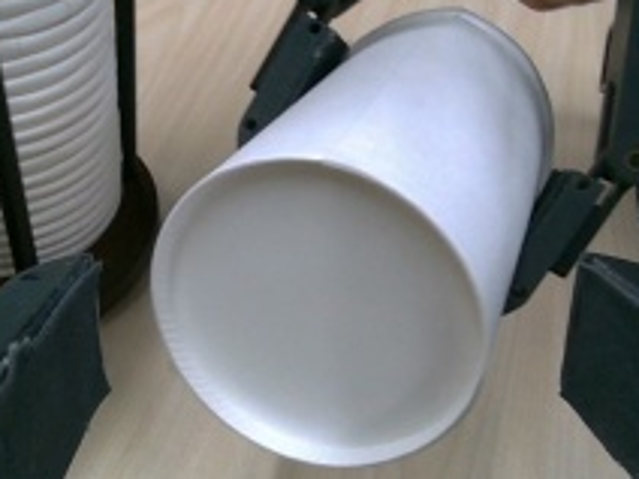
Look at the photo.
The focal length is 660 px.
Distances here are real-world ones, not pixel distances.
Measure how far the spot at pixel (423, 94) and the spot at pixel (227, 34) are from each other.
Approx. 240 mm
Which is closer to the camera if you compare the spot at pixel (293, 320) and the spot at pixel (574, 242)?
The spot at pixel (293, 320)
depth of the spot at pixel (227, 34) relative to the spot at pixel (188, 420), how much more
Approx. 145 mm
